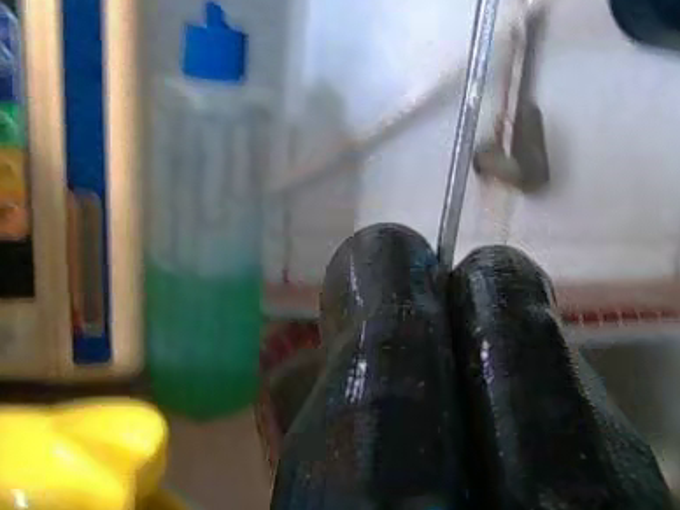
Give me the direct distance from the spot at (x=25, y=507) to the spot at (x=514, y=393). [m]
0.233
Give me the direct distance from the spot at (x=637, y=160) to the spot at (x=216, y=302). [m]
0.431
Give me the direct distance from the spot at (x=559, y=212) to the spot at (x=631, y=42). [m]
0.156
